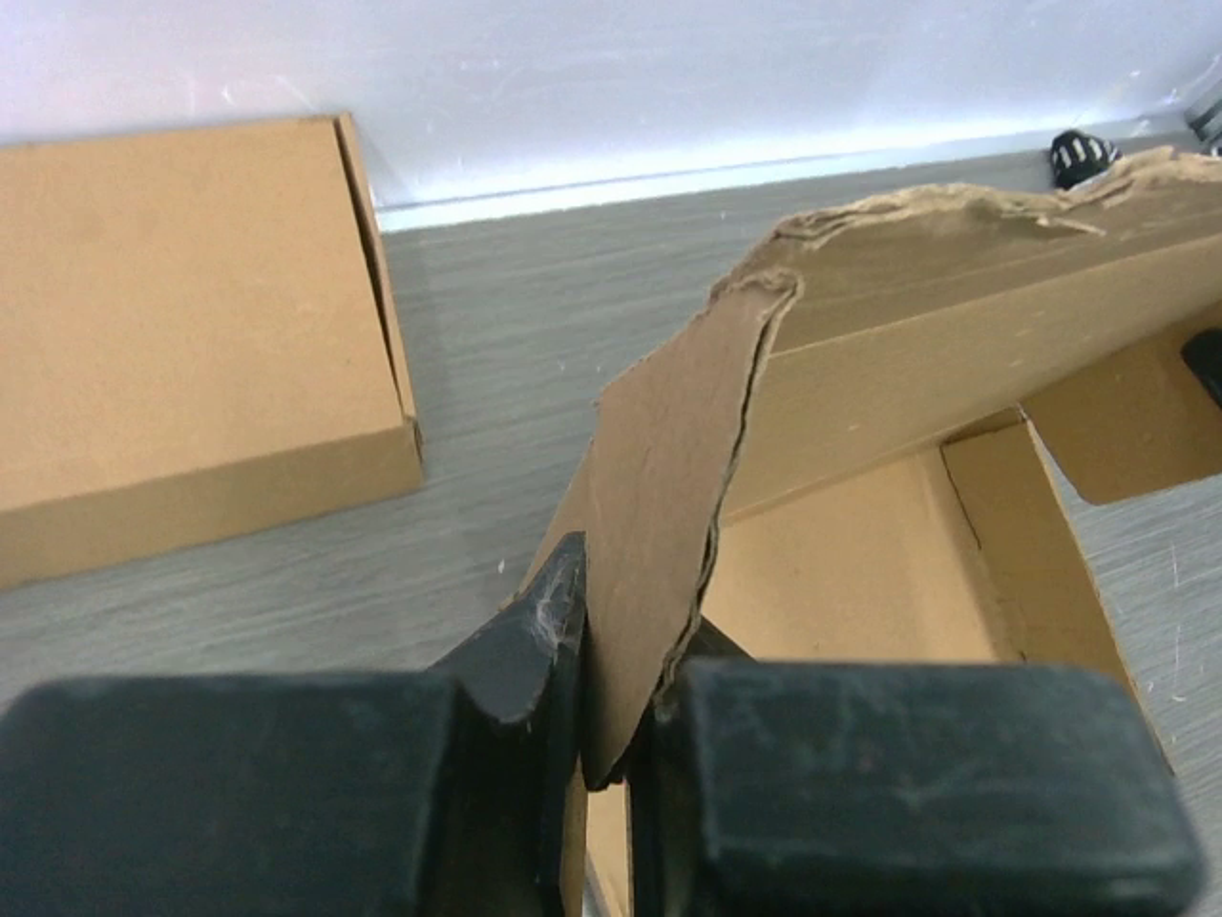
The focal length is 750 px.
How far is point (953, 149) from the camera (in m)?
0.550
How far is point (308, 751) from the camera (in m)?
0.033
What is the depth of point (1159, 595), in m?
0.444
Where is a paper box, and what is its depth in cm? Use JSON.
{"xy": [205, 386], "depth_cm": 32.1}
